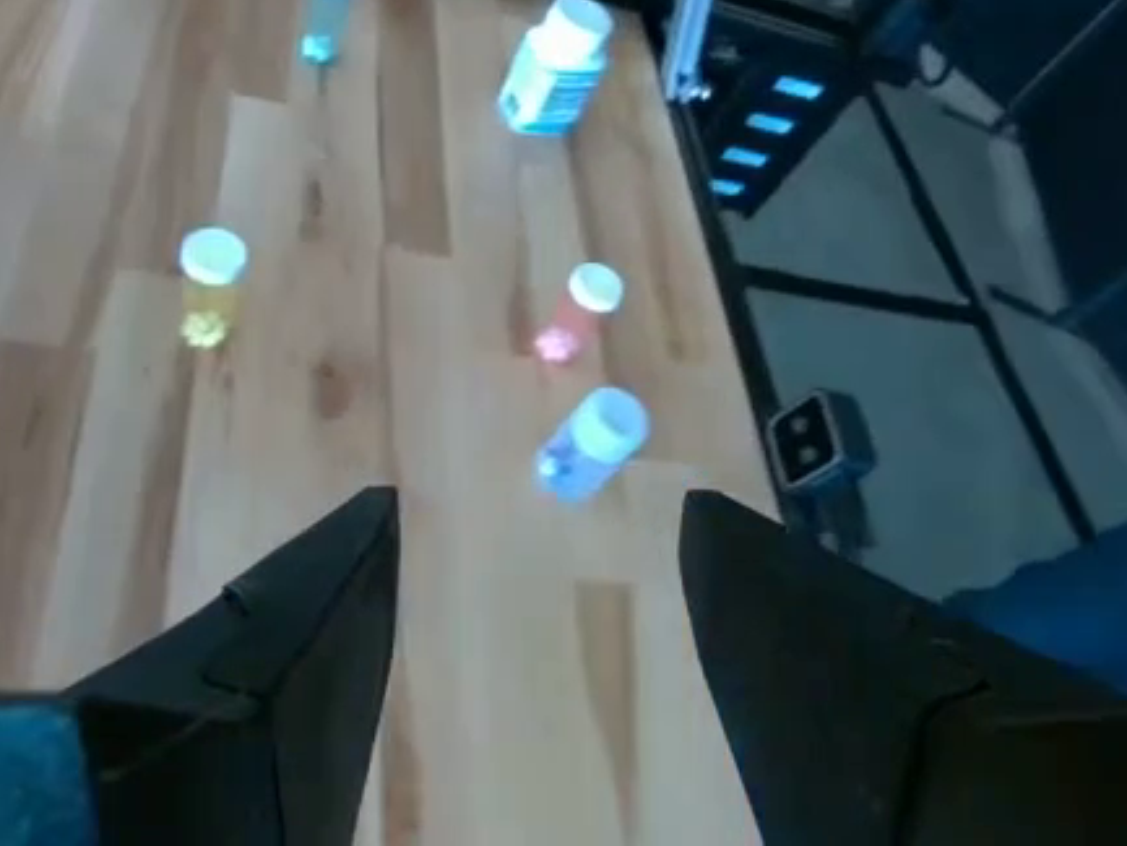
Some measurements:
the small white bottle at pixel [558, 66] physical width (cm): 5.1
